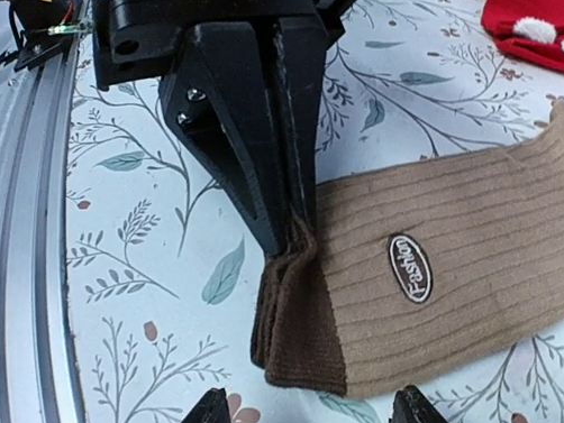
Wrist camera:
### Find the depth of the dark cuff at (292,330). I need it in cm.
11.2 cm.

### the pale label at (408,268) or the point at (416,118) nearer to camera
The pale label at (408,268).

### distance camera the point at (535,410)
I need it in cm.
9.5 cm.

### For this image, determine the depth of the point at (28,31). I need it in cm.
34.6 cm.

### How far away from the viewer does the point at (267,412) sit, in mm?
114 mm.

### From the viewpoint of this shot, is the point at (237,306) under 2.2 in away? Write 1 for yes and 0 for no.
0

